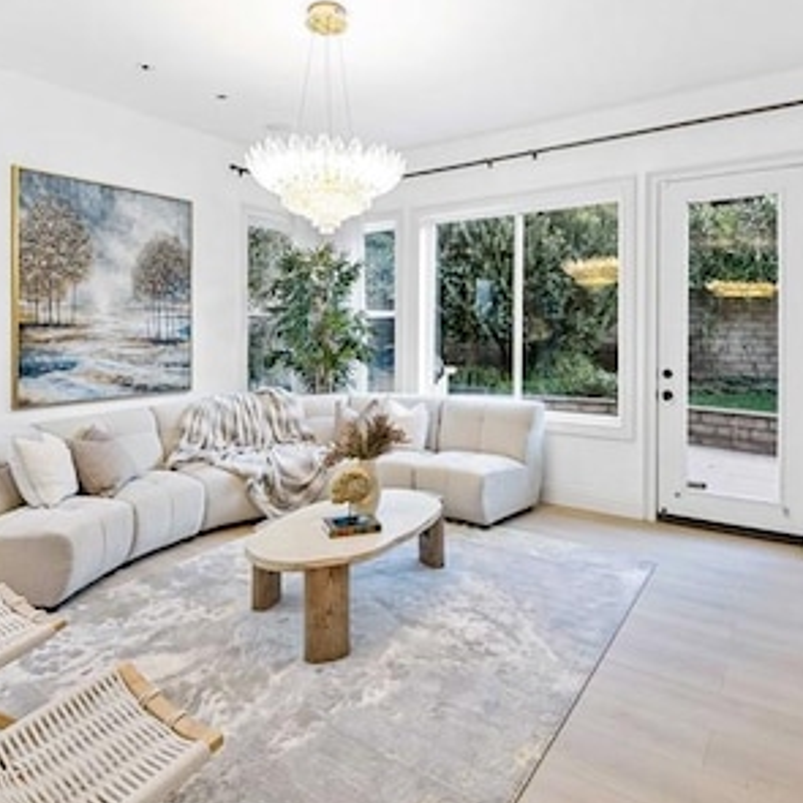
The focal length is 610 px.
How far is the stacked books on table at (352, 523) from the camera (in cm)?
283.6
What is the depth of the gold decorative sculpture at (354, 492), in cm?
291.2
